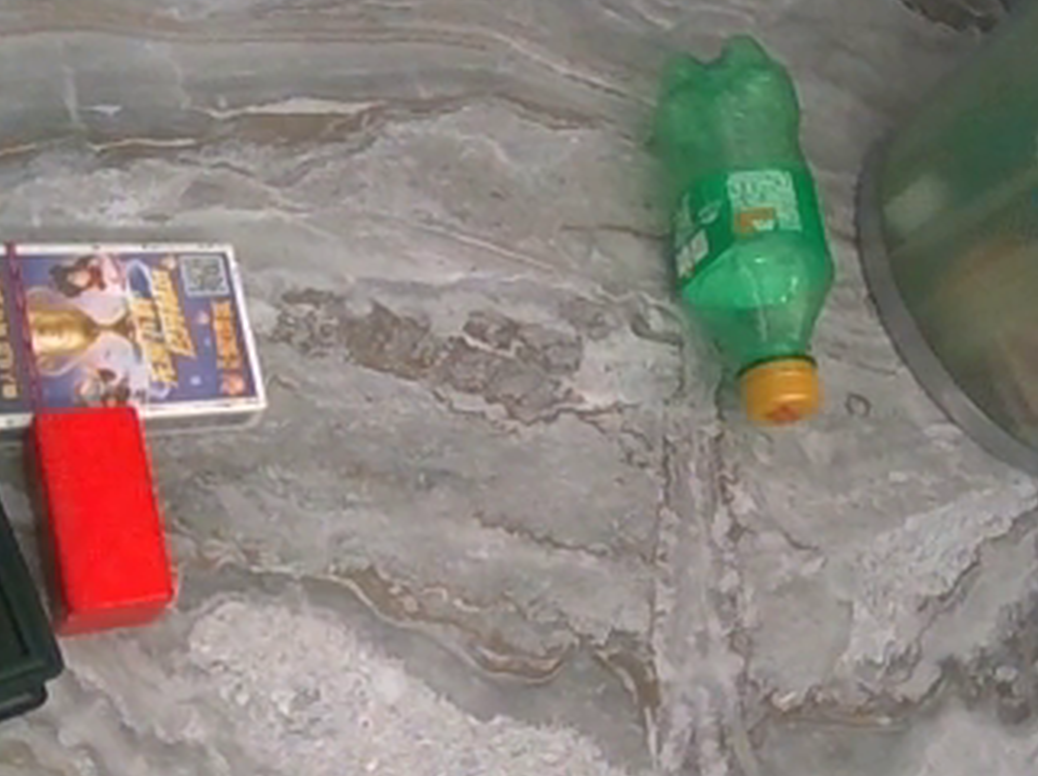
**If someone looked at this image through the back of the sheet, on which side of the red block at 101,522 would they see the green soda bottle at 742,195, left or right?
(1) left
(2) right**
1

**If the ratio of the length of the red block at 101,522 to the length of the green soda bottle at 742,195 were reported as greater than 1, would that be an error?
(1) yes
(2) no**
1

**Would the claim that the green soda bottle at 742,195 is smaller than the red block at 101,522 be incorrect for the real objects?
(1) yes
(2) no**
1

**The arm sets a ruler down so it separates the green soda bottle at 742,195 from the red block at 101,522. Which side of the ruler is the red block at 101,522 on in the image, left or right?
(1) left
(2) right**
1

